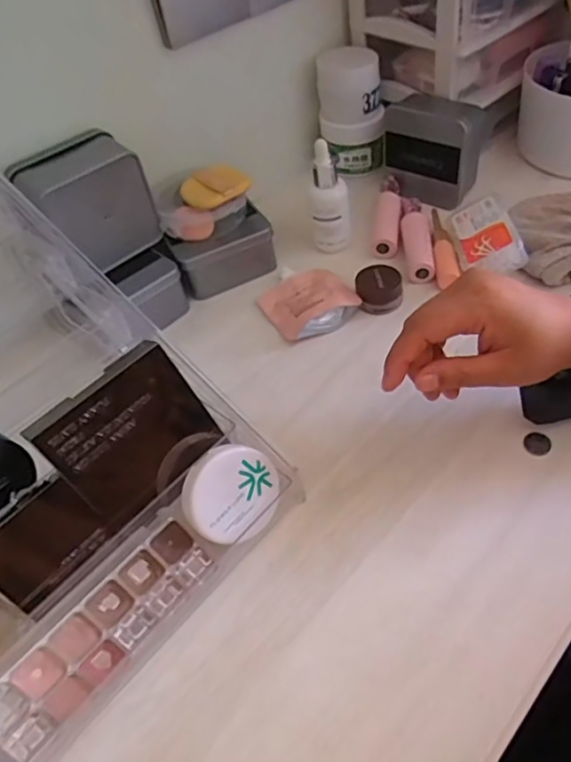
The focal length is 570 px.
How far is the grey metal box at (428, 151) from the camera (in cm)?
56.1
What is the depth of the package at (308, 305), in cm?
48.5
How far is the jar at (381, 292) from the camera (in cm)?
48.7
